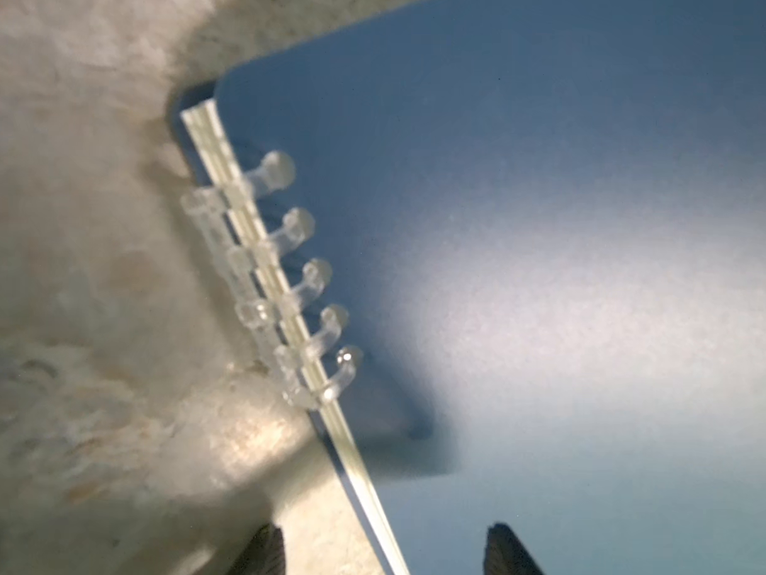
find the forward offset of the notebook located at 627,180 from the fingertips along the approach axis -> About 0.012 m.
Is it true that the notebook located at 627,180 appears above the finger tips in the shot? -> Yes.
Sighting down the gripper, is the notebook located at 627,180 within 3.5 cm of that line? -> no
